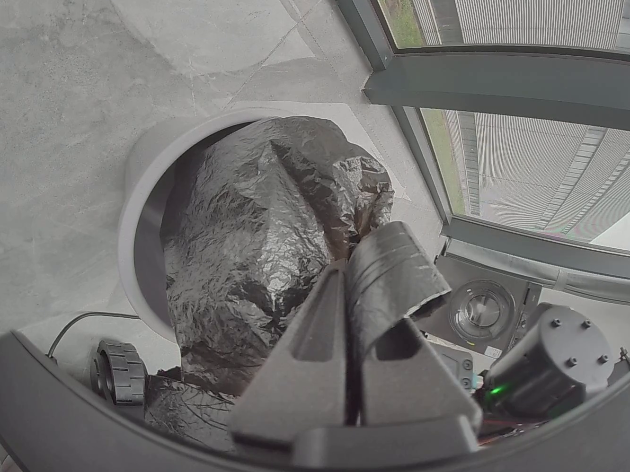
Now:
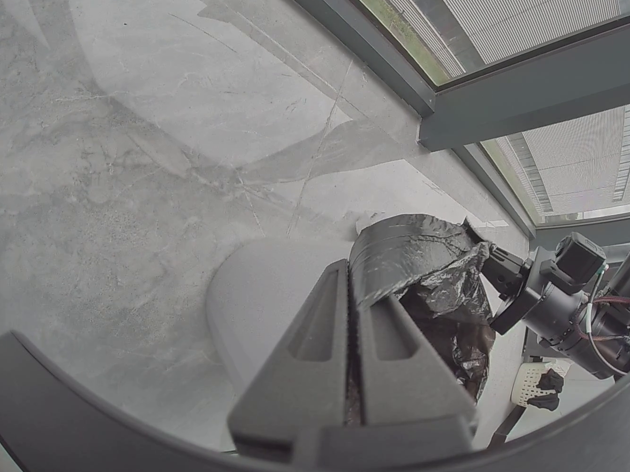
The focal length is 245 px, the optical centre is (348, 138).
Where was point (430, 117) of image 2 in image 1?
[381, 72]
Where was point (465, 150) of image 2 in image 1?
[404, 114]
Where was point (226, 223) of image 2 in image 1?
[166, 93]
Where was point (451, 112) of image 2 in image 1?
[399, 73]
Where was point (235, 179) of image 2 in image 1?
[185, 58]
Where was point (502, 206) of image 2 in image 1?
[426, 182]
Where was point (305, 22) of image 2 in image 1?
out of view
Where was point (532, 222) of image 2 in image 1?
[450, 210]
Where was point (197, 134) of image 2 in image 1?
[165, 11]
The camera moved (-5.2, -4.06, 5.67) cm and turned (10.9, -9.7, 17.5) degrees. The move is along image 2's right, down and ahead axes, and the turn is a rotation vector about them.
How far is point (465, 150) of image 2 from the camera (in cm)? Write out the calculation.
In image 1: (404, 114)
Lens distortion: too large to triangulate
Depth ≈ 75.1 cm
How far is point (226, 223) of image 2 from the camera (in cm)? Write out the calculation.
In image 1: (166, 93)
Lens distortion: too large to triangulate
Depth ≈ 29.2 cm
